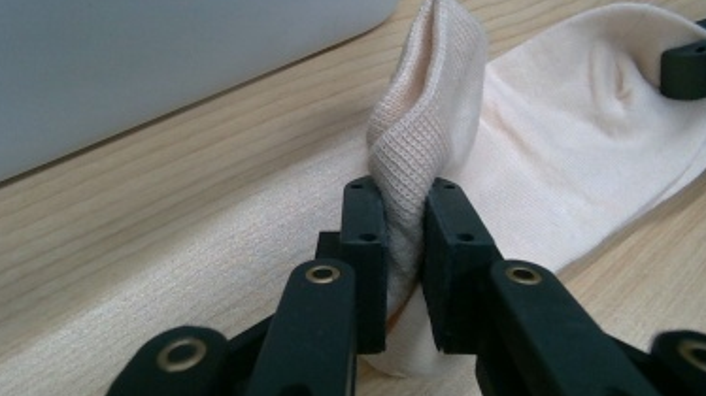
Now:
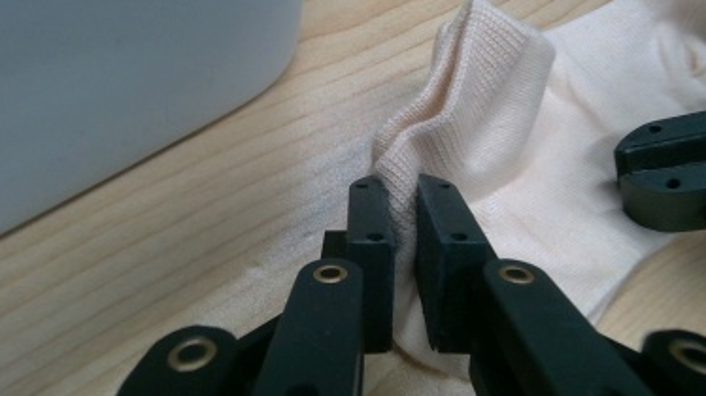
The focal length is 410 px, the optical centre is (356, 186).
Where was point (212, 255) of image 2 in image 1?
[358, 116]
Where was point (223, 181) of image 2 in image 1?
[358, 76]
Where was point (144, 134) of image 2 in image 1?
[317, 34]
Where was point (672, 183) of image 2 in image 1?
moved
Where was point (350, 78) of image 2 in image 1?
hidden
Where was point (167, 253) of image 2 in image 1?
[328, 112]
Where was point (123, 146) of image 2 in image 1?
[305, 39]
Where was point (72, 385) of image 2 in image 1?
[284, 175]
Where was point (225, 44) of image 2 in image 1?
out of view
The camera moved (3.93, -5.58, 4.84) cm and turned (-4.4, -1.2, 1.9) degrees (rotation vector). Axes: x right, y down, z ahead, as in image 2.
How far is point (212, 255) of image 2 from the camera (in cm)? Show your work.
Match in image 1: (358, 116)
Lens distortion: small
With the camera's turn undone = (358, 116) rotated by (4.4, 1.2, -1.9) degrees = (364, 83)
Disparity in y = 83 - 255 = -172 px
Pixels from centre = 83 - 186 = -103 px
Depth = (focal length · move down - pixels from centre · move ahead) / disparity = (410 · (-5.58) - (-103) · 4.84) / (-172) = (-2287.8 - (-498.52)) / (-172) = -1789.28 / (-172) = 10.4 cm
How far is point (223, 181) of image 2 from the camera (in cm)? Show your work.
Match in image 1: (358, 76)
Lens distortion: small
With the camera's turn undone = (358, 76) rotated by (4.4, 1.2, -1.9) degrees = (362, 41)
Disparity in y = 41 - 181 = -140 px
Pixels from centre = 41 - 186 = -145 px
Depth = (focal length · move down - pixels from centre · move ahead) / disparity = (410 · (-5.58) - (-145) · 4.84) / (-140) = (-2287.8 - (-701.8)) / (-140) = -1586 / (-140) = 11.3 cm
